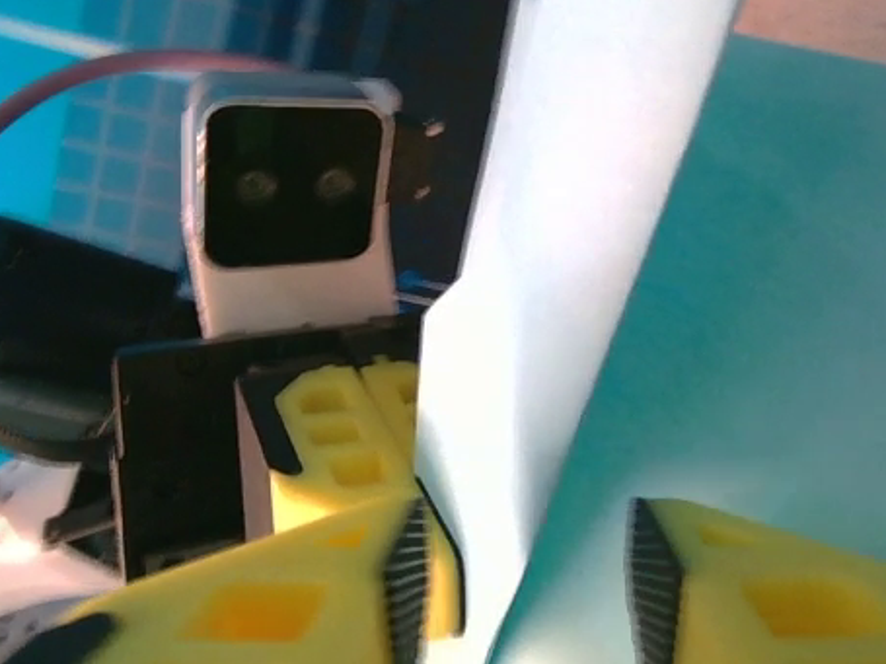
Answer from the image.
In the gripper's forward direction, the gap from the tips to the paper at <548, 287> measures 2 cm.
